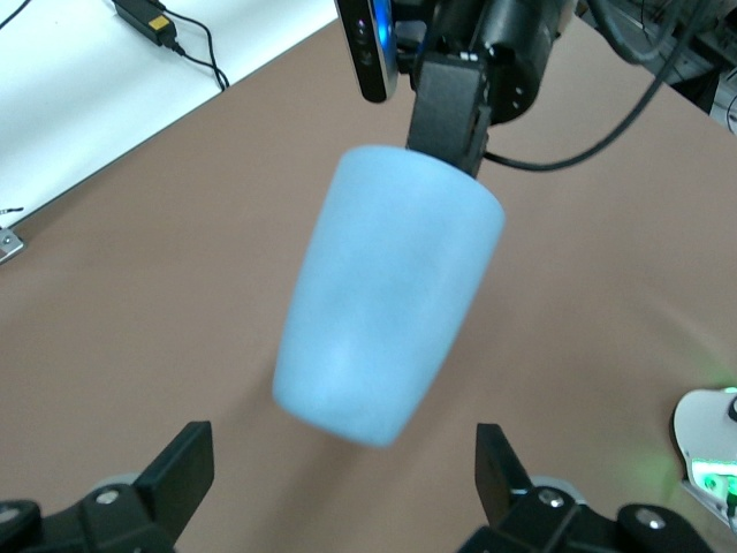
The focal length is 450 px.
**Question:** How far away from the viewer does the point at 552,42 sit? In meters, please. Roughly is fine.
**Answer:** 0.29 meters

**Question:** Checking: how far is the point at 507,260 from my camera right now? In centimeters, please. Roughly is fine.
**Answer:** 76 centimeters

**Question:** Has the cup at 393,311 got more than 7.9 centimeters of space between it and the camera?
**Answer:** Yep

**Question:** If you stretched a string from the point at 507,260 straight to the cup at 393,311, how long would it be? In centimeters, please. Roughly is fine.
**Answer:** 61 centimeters

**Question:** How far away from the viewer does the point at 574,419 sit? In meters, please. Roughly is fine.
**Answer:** 0.68 meters

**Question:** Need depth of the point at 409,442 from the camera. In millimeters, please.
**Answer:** 622 millimeters

